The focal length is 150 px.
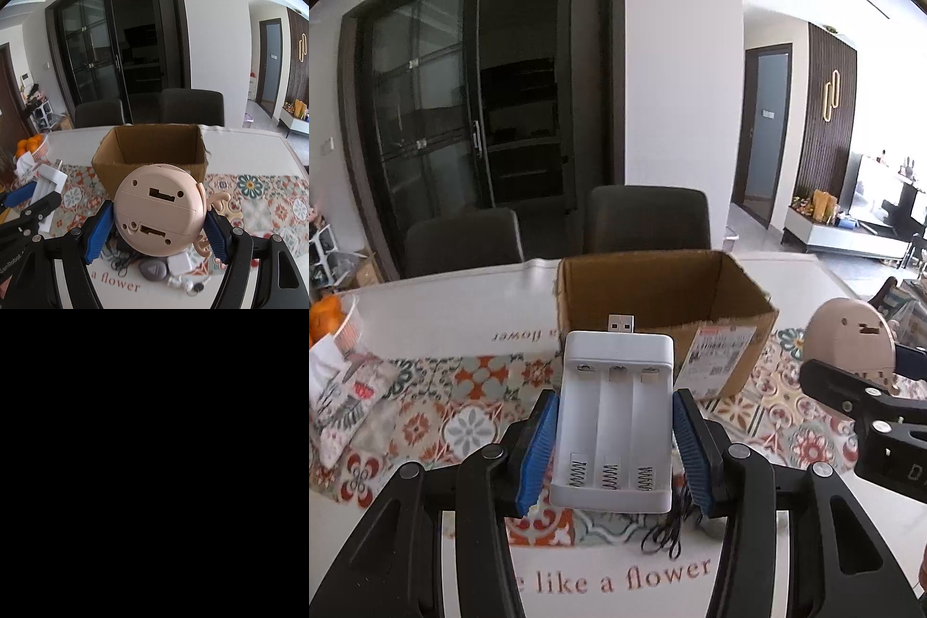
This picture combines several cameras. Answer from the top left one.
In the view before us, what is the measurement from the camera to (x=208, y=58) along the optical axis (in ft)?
3.491

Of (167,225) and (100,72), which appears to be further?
(100,72)

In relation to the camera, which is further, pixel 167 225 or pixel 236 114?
pixel 236 114

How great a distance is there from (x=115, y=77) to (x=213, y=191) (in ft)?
5.248

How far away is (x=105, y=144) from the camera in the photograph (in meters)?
0.351

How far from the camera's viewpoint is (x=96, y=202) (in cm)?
38.9

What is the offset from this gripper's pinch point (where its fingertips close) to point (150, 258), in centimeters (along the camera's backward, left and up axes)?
(-11.4, 1.1, -16.4)

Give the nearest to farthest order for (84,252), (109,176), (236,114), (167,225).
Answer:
(84,252) < (167,225) < (109,176) < (236,114)

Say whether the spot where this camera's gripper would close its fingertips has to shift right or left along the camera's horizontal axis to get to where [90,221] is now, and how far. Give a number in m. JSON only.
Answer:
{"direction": "left", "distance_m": 0.045}

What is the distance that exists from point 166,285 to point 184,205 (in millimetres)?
262

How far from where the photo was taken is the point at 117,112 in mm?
755

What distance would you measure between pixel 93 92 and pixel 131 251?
184.7 centimetres

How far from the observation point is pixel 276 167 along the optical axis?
40.1 centimetres

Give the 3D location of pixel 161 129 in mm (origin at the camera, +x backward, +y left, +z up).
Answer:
(-378, -19, 65)

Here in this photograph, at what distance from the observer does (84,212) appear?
36.6cm

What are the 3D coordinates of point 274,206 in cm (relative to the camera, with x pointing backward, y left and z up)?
(-29.4, -34.4, -14.2)

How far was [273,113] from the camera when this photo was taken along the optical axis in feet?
6.898

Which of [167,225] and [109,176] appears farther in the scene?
[109,176]

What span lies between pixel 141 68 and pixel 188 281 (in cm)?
354.6

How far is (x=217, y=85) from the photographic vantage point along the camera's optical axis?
121.5cm

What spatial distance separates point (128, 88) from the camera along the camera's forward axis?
328.3 cm

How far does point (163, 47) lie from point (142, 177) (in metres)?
1.665

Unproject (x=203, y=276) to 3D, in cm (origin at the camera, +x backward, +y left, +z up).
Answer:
(-21.2, -10.2, -24.8)

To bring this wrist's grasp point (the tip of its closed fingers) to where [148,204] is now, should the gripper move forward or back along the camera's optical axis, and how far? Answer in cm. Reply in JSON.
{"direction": "back", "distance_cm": 3.3}

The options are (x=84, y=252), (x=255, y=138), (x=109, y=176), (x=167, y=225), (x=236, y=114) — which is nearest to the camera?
(x=84, y=252)

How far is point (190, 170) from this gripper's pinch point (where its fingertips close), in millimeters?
142

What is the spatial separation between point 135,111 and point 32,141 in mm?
2239
